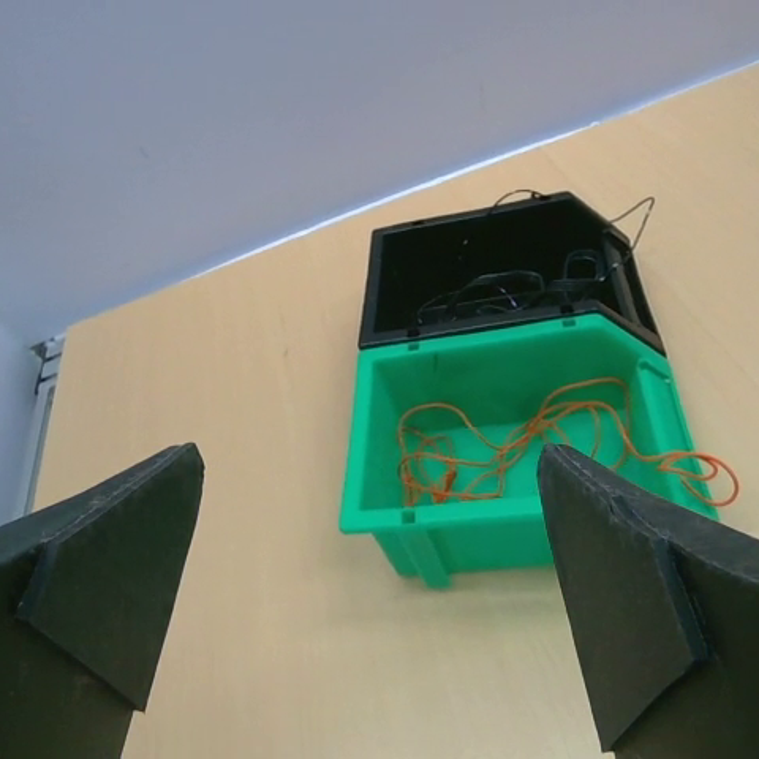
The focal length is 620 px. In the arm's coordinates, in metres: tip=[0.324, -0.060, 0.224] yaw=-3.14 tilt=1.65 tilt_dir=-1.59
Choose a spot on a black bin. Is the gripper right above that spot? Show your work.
Black bin: at (535, 260)
Where the gripper would land: (498, 713)
Gap right in the image ≈ 0.067 m
Gap up in the image ≈ 0.294 m
Image right, in the arm's axes = (cos(yaw), sin(yaw)) = (cos(-3.14), sin(-3.14)) = (-1.000, -0.002)
Image up, in the arm's axes = (-sin(yaw), cos(yaw)) = (0.002, -1.000)
Move = gap right × image right + gap up × image up = 0.067 × (-1.000, -0.002) + 0.294 × (0.002, -1.000) = (-0.066, -0.294) m
Goal = tip + move = (0.324, -0.060) + (-0.066, -0.294) = (0.258, -0.354) m
Distance to move = √((-0.066)² + (-0.294)²) = 0.301 m
Lined up (within 0.02 m)? 0.301 ≥ 0.02, so no
